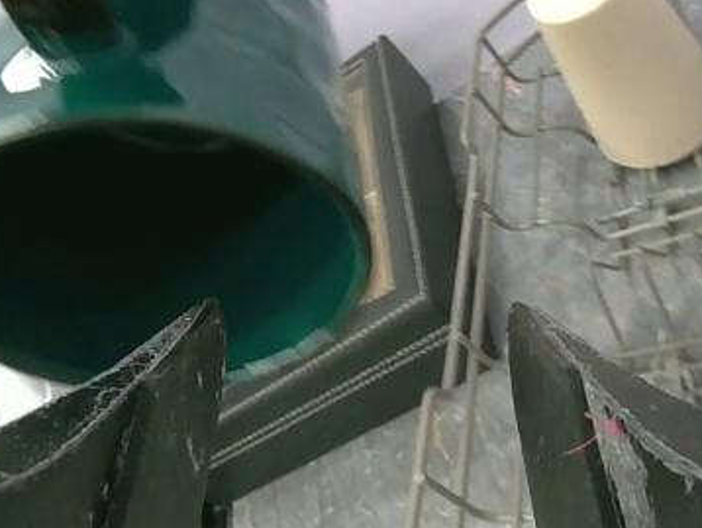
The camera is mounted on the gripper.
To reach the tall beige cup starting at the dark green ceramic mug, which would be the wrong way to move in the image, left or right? left
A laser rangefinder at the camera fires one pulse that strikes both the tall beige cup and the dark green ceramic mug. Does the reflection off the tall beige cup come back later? yes
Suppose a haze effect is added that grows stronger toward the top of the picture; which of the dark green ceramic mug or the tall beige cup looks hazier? the tall beige cup
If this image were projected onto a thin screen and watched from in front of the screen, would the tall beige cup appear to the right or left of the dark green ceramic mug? right
